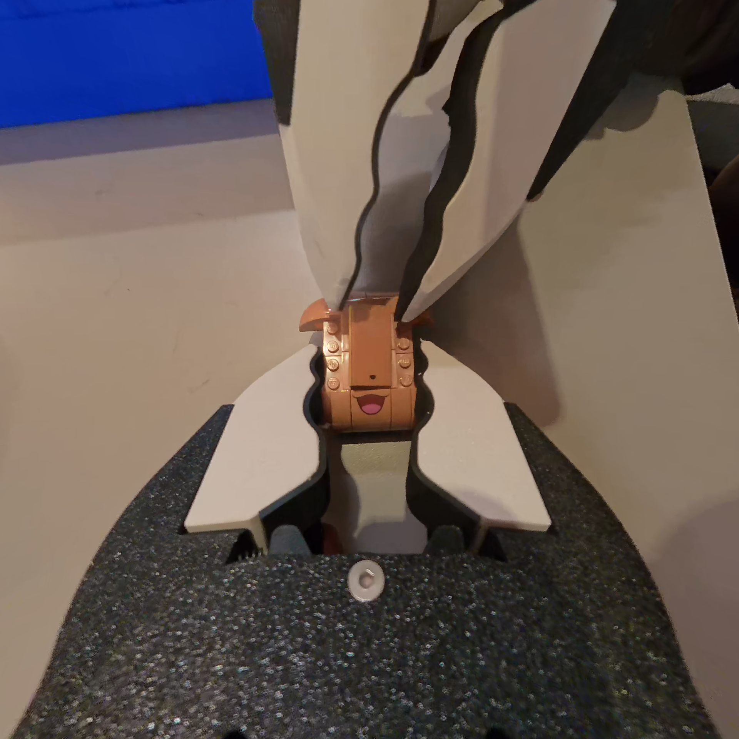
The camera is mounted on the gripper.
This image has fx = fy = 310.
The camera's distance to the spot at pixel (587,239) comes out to 18 centimeters.
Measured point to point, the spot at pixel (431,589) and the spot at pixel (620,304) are 19 centimeters apart.
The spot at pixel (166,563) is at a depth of 6 centimeters.
